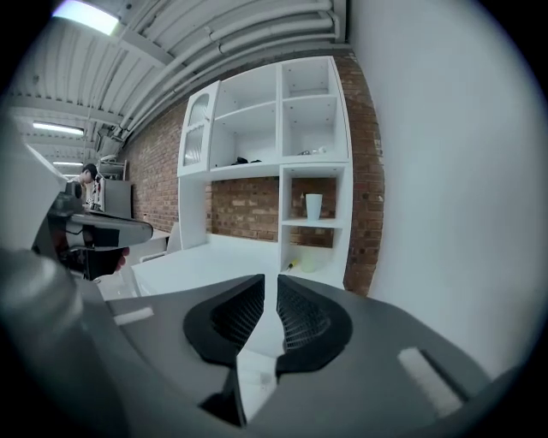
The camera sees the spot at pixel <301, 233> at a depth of 85.6cm.
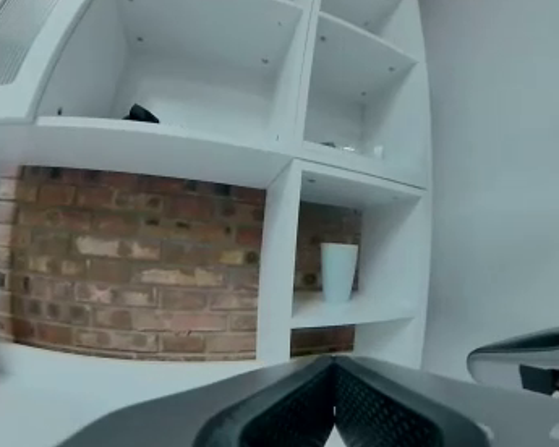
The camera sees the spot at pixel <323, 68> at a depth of 56.9cm.
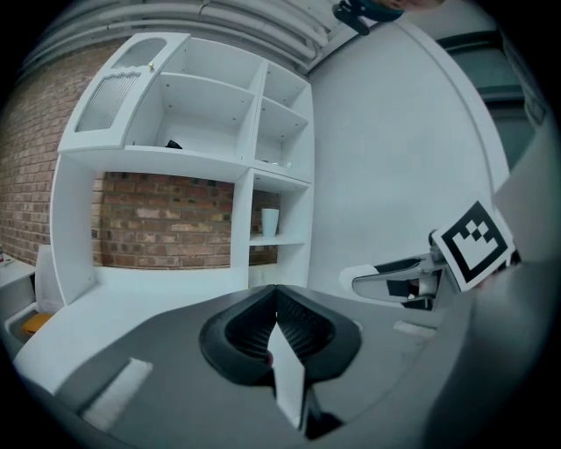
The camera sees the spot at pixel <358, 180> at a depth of 70.5cm.
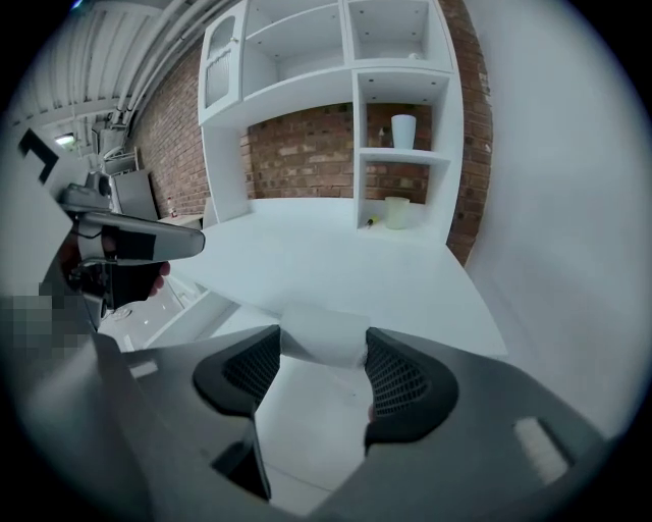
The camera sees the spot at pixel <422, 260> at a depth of 33.6cm.
